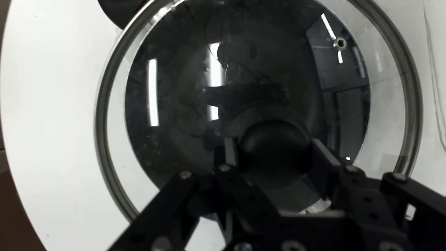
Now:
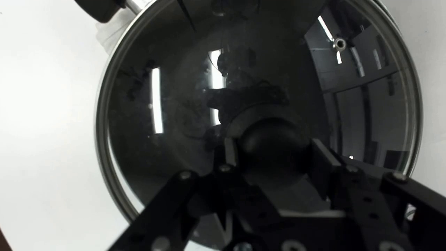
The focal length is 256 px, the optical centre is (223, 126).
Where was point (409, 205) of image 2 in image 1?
on the gripper
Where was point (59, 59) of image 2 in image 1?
[82, 57]
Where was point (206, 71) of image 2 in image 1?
[206, 71]
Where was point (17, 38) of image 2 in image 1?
[48, 38]
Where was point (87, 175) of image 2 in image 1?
hidden
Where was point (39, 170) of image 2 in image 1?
[59, 152]
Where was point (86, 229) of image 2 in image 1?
[97, 207]
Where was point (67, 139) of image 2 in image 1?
[85, 126]
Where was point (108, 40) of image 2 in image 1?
hidden
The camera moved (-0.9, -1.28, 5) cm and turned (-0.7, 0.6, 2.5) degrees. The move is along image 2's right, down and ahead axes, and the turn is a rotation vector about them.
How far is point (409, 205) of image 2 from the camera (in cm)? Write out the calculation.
Same point in image 1: it moves with the camera, so can't triangulate
Depth by eye ~ 11.0 cm
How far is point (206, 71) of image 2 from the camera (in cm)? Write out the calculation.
Same point in image 1: (206, 71)
Lens distortion: small
Without the rotation = (206, 71) rotated by (0.7, -0.6, -2.5) degrees = (201, 69)
Disparity in x = 201 - 206 = -5 px, too small to triangulate
Depth by eye ~ 19.5 cm
